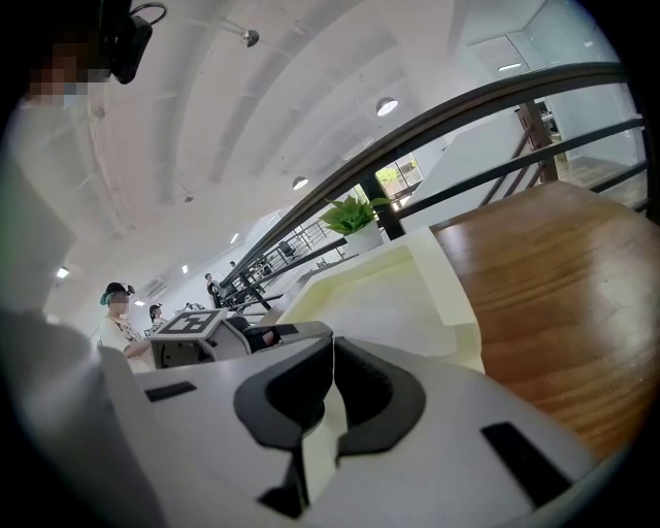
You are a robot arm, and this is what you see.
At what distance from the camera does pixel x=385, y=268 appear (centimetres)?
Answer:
33.3 centimetres
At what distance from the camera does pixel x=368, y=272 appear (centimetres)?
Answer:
35.0 centimetres
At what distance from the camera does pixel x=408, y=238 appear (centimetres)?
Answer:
27.7 centimetres
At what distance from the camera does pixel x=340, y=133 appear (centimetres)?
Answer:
418.9 centimetres
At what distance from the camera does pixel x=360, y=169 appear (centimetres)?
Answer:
44.2 centimetres
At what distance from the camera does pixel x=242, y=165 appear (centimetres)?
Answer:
354.1 centimetres
